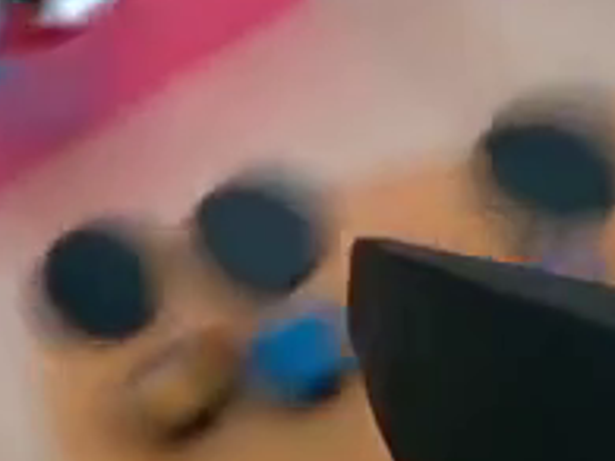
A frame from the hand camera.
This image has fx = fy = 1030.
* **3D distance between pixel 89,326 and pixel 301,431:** 4.4 inches
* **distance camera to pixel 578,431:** 2.9 inches
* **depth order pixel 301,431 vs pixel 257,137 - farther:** Pixel 257,137
